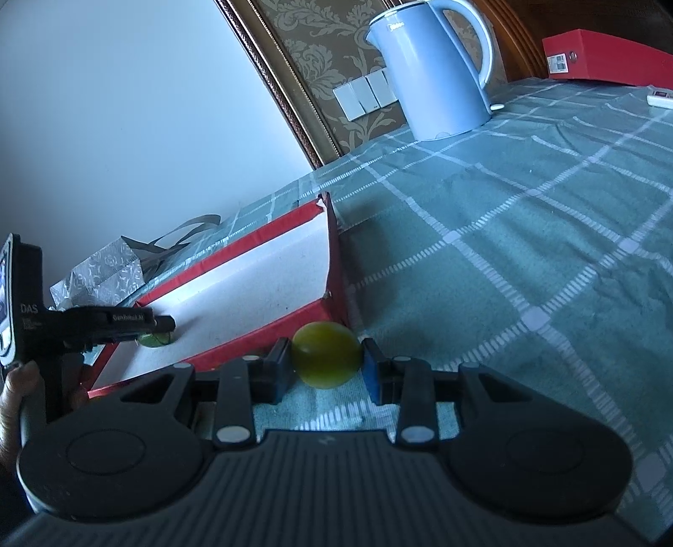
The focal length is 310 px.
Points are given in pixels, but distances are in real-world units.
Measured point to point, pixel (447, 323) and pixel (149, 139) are 0.85 m apart.
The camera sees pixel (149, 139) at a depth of 0.68 m.
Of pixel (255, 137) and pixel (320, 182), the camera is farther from pixel (255, 137).
